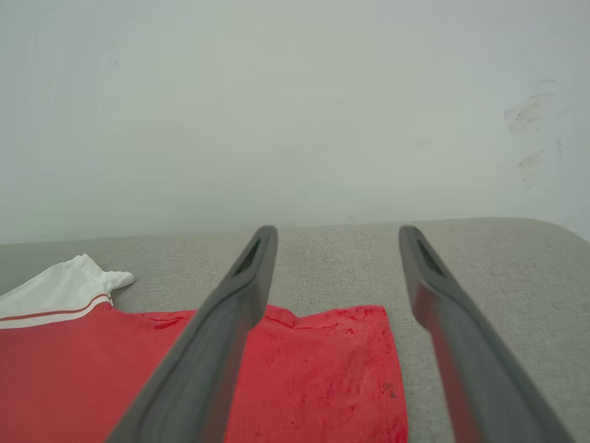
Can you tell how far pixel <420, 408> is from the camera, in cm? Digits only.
20.3

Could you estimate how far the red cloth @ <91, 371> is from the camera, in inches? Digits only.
10.8

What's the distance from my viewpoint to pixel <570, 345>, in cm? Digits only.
22.2

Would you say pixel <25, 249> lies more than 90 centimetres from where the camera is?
No.

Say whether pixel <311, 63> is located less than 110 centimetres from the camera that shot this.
Yes.

